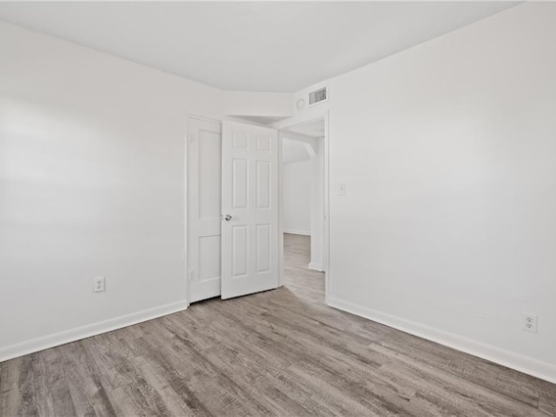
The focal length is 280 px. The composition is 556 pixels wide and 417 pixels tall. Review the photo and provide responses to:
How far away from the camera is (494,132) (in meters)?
2.05

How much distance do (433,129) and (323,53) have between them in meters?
1.19

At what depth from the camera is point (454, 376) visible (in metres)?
1.84

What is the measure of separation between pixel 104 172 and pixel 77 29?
3.70 feet

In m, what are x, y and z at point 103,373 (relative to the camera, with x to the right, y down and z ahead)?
(-1.17, 1.10, 1.87)

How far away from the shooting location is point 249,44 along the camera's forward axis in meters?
2.43

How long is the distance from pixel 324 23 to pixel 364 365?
2522 millimetres

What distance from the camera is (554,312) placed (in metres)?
1.83

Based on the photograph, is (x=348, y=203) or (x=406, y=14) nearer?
(x=406, y=14)

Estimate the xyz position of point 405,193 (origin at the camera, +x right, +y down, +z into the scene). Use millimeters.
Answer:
(1149, -137, 2536)

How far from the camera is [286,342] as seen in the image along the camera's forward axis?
2.29 m

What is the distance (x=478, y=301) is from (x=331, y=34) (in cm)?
239

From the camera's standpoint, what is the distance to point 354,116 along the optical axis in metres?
2.93

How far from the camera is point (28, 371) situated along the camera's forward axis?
1.89 m

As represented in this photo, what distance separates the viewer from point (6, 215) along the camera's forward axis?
206cm

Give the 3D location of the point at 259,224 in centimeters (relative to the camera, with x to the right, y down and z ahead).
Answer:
(-23, 21, 357)

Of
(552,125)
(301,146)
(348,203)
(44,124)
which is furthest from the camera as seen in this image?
(301,146)

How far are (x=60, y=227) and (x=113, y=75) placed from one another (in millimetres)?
1433

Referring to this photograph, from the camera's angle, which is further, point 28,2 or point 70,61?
point 70,61

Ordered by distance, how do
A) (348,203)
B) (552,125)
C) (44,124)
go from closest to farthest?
(552,125), (44,124), (348,203)

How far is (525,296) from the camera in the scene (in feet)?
6.35

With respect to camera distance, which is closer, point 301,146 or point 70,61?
point 70,61

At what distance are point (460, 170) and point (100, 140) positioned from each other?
3.05 metres
